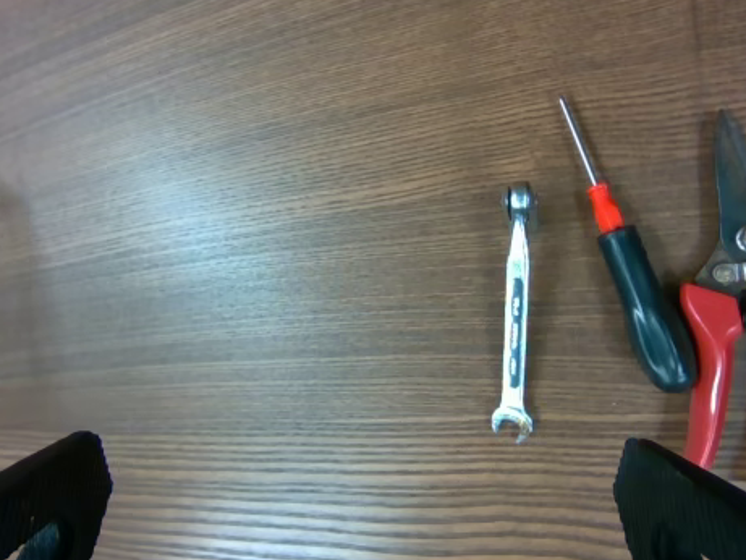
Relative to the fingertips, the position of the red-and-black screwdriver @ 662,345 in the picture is higher.
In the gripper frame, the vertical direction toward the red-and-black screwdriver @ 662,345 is down.
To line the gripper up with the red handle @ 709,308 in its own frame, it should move 15 centimetres right and 4 centimetres down.
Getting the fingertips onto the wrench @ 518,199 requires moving 7 centimetres right, 0 centimetres up and 16 centimetres forward.
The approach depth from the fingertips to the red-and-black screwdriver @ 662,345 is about 13 centimetres.
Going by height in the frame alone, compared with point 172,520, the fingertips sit higher.
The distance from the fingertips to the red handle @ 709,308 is 20 centimetres.
